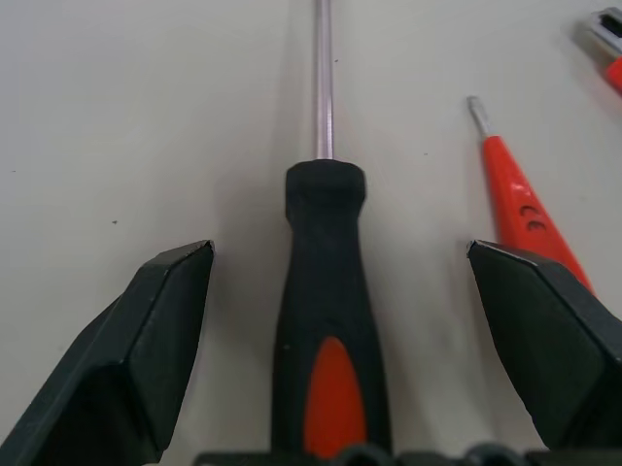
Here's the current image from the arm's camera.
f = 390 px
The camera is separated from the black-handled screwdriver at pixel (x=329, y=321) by 7.8 centimetres.
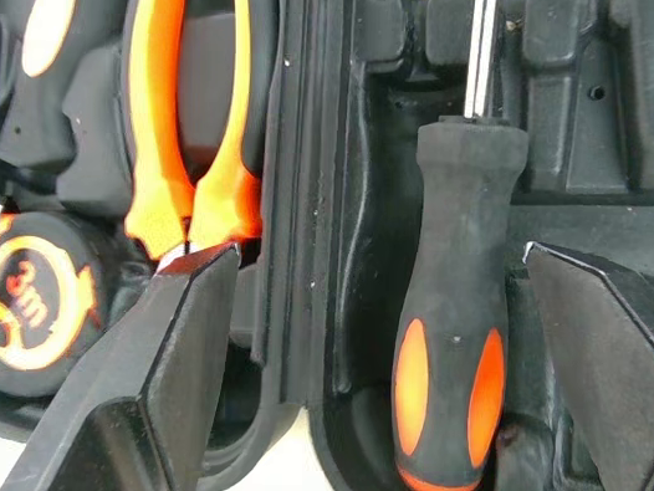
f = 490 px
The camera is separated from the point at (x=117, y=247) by 15.3 centimetres.
